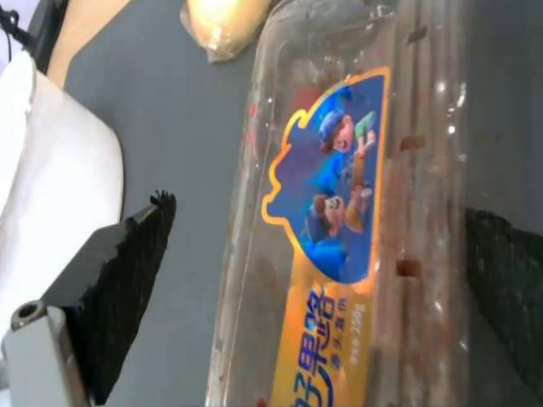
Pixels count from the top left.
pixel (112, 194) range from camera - 29 cm
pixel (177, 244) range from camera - 24 cm
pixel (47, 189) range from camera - 24 cm
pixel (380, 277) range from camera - 11 cm
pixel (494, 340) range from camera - 11 cm
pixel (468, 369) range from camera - 11 cm
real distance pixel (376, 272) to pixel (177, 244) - 17 cm
